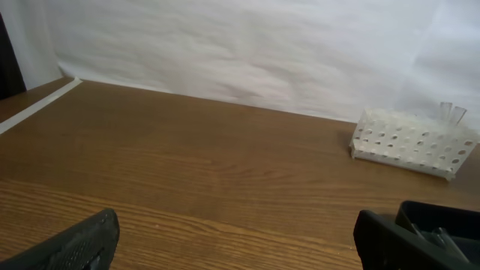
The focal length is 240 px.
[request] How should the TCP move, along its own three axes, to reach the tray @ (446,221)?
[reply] 0.274 m to the right / 0.169 m down / 0.171 m forward
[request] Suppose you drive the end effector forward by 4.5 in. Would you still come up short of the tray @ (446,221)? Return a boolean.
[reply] true
